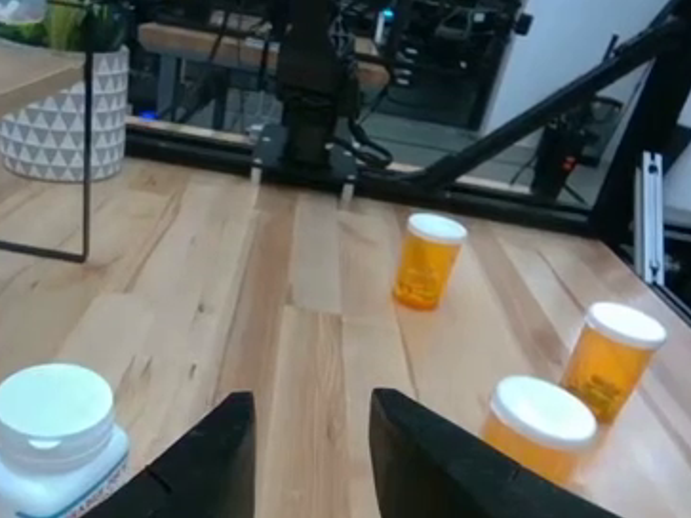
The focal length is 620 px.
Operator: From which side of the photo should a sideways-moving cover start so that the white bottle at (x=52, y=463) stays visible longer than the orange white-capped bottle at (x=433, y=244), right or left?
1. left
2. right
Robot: 2
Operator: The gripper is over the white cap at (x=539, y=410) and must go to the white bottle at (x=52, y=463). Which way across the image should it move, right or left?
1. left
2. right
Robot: 1
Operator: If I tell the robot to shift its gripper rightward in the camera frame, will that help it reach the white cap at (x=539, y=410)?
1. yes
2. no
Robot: 1
